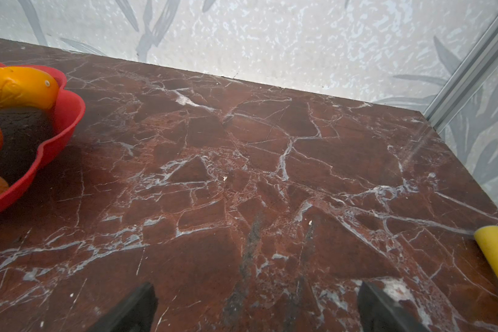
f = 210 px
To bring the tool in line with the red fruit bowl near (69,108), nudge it left.
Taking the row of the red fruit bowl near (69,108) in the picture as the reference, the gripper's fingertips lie below it.
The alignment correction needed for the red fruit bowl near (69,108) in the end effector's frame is 18.7cm to the left and 4.7cm up.
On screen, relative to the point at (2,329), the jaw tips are higher.
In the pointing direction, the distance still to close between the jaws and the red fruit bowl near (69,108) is 15.9cm.
